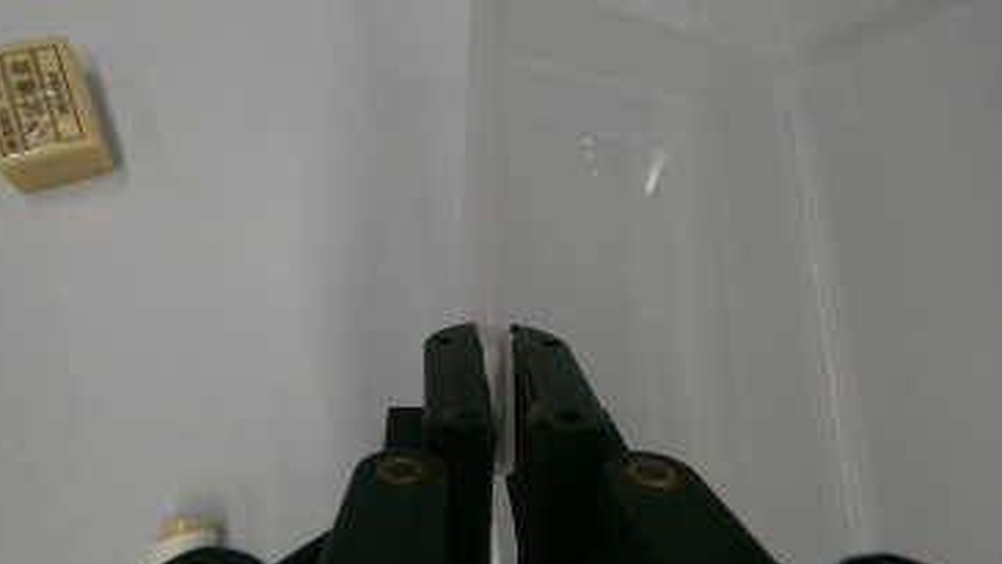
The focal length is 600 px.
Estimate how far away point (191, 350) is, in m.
0.144
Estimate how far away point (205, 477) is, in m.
0.136
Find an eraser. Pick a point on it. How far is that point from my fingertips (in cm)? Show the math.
Where the fingertips would meet: pixel (478, 364), depth: about 11.2 cm
Eraser: pixel (48, 147), depth: about 13.9 cm
Ahead = object depth - fingertip depth = 13.9 - 11.2 = 2.7 cm
Right of the fingertips: about -9.9 cm
Down from the fingertips: about -4.9 cm
Straight-line distance = sqrt(ahead^2 + right^2 + down^2) = sqrt(2.7^2 + (-9.9)^2 + (-4.9)^2) = 11.4 cm
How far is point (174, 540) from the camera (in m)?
0.123
